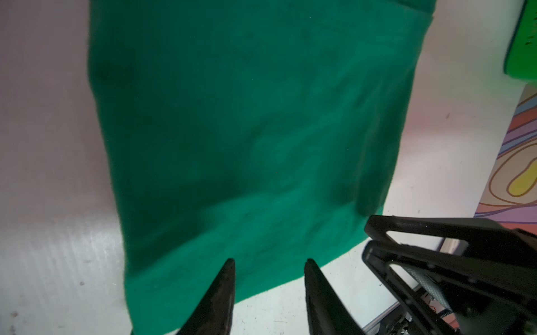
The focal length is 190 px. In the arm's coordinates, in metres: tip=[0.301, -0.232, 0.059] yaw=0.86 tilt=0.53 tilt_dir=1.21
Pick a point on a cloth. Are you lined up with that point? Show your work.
Cloth: pixel (252, 98)
Where the gripper would land: (238, 228)
Error right in the image: about 0.007 m
Error up in the image: about 0.079 m
Image right, in the arm's axes = (cos(yaw), sin(yaw)) = (cos(0.86), sin(0.86)) = (0.652, 0.758)
Image up, in the arm's axes = (-sin(yaw), cos(yaw)) = (-0.758, 0.652)
Move = error right * image right + error up * image up = 0.007 * (0.652, 0.758) + 0.079 * (-0.758, 0.652) = (-0.055, 0.057) m
Goal = tip + move = (0.301, -0.232) + (-0.055, 0.057) = (0.246, -0.175) m
Length of the move = sqrt((-0.055)^2 + 0.057^2) = 0.079 m
Lined up (within 0.02 m)? 0.079 >= 0.02, so no
